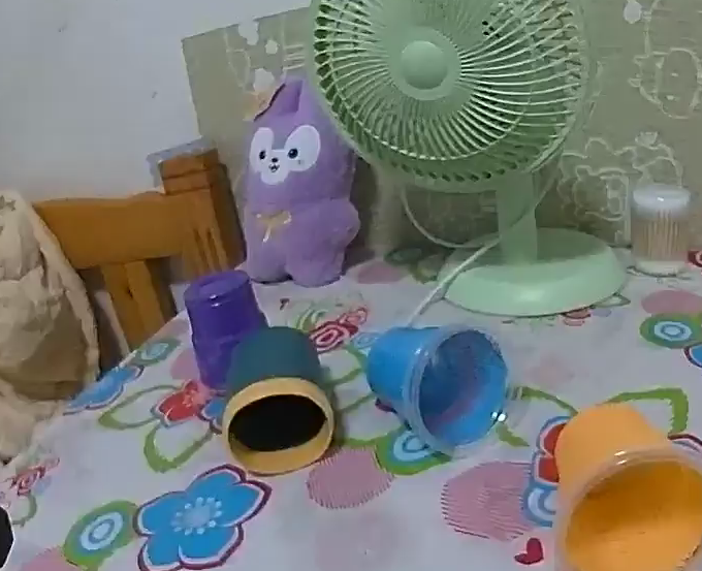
From where the picture was taken, point (682, 324) is about 17.3 inches away.
From where the picture was taken, point (623, 149) is about 22.8 inches away.
From where the picture was taken, point (42, 97) is about 32.3 inches away.
From where the picture was taken, point (433, 343) is about 13.6 inches away.
From where the picture was taken, point (671, 172) is about 22.3 inches away.
From where the picture was taken, point (200, 184) is about 28.5 inches away.
From the viewpoint of this photo, point (155, 284) is 32.9 inches away.
As the crow flies, point (623, 149) to point (433, 343) is 14.3 inches.
